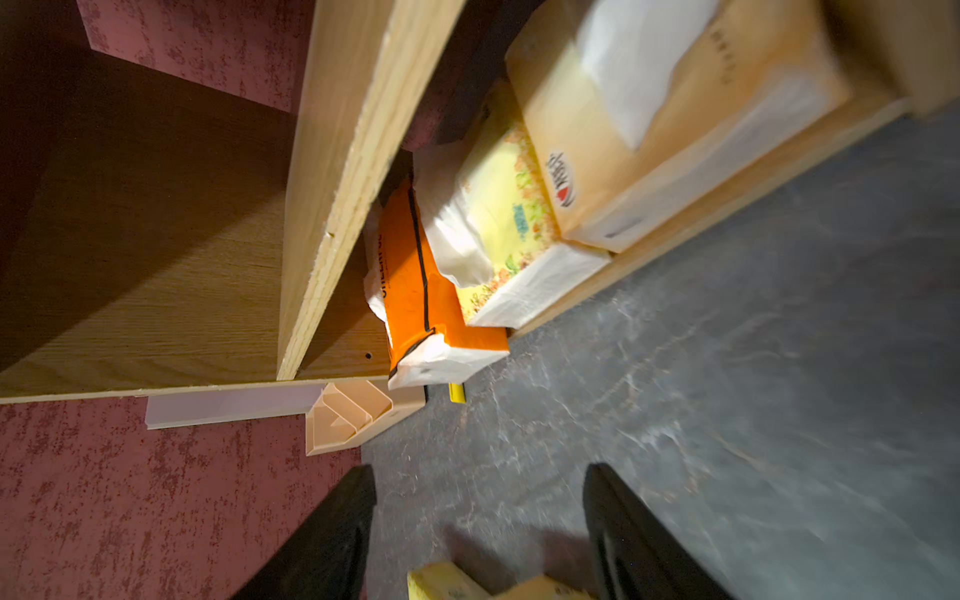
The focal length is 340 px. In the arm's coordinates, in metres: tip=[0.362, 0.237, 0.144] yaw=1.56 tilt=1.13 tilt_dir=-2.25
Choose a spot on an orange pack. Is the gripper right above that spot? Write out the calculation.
Orange pack: at (441, 351)
Spot straight below the gripper: (711, 429)
Offset right in the image ≈ -0.126 m
Offset up in the image ≈ 0.033 m
Image right, in the arm's axes = (cos(yaw), sin(yaw)) = (cos(1.56), sin(1.56)) = (0.011, 1.000)
Image up, in the arm's axes = (-sin(yaw), cos(yaw)) = (-1.000, 0.011)
Move = offset right × image right + offset up × image up = -0.126 × (0.011, 1.000) + 0.033 × (-1.000, 0.011) = (-0.034, -0.126) m
New position = tip + move = (0.362, 0.237) + (-0.034, -0.126) = (0.328, 0.111) m
Length of the move = √((-0.034)² + (-0.126)²) = 0.131 m
Lined up (within 0.02 m)? 0.131 ≥ 0.02, so no
